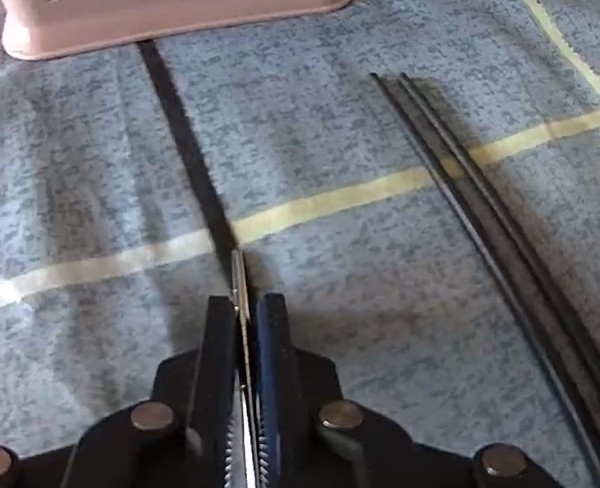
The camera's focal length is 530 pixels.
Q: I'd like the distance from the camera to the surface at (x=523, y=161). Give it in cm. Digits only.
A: 16.7
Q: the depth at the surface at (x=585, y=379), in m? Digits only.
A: 0.130
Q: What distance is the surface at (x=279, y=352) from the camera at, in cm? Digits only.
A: 10.1
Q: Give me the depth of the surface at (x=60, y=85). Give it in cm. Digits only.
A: 16.3
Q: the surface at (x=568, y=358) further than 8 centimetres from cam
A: Yes.
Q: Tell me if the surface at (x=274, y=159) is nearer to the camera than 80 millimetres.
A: No.
